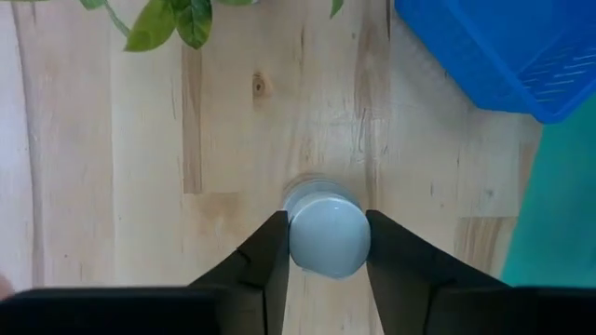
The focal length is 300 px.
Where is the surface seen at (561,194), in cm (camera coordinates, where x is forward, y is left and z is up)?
(19.9, -17.4, -1.6)

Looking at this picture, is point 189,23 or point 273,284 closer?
point 273,284

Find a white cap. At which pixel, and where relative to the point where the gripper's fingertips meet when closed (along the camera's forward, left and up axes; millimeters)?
(325, 235), offset (-18, 3, -1)

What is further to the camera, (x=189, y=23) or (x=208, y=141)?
(x=208, y=141)

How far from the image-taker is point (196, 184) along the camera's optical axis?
190mm

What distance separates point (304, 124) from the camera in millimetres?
192

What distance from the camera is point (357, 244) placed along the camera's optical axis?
9.2 centimetres

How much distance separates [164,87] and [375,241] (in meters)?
0.162

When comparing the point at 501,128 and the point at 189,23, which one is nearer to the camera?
the point at 189,23

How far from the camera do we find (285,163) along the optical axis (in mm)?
192

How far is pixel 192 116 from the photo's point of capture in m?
0.189

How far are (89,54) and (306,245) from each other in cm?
18.7

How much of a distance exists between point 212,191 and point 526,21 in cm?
22.9

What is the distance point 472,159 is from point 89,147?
9.63 inches

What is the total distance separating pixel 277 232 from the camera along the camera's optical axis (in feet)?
0.281

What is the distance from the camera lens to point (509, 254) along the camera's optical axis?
0.655 ft

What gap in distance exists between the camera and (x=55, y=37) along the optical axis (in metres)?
0.183

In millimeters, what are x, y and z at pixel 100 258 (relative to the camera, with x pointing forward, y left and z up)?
(189, 127, -55)
